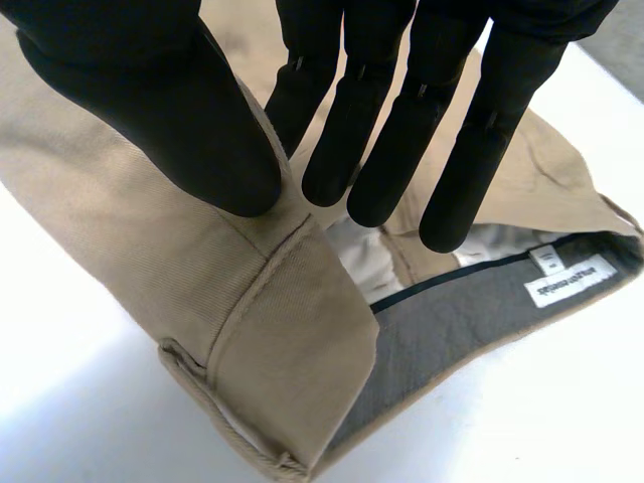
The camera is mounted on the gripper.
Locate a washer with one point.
not visible
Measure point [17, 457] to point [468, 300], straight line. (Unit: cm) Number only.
21.6
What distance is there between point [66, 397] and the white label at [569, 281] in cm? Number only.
28.7
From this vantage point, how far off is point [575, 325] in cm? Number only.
25.2
